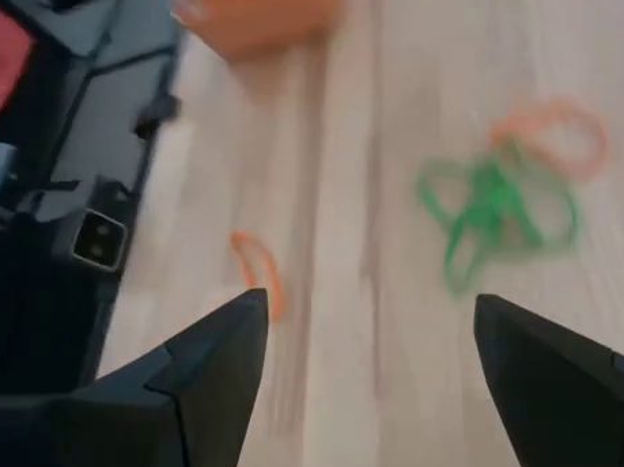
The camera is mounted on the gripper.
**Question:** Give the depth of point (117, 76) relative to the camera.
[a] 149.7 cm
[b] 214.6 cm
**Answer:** b

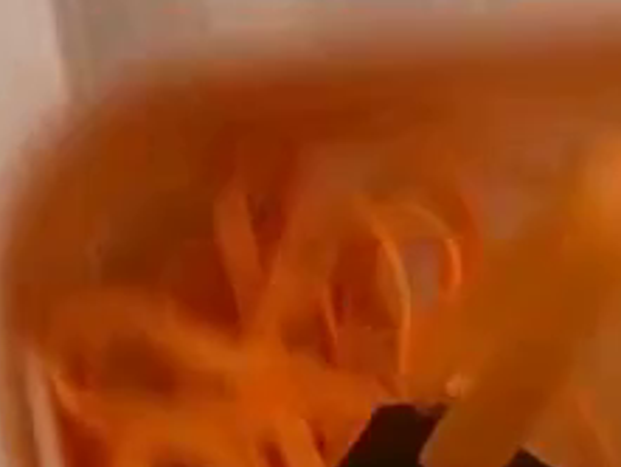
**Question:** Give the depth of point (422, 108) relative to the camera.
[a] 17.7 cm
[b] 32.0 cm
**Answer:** a

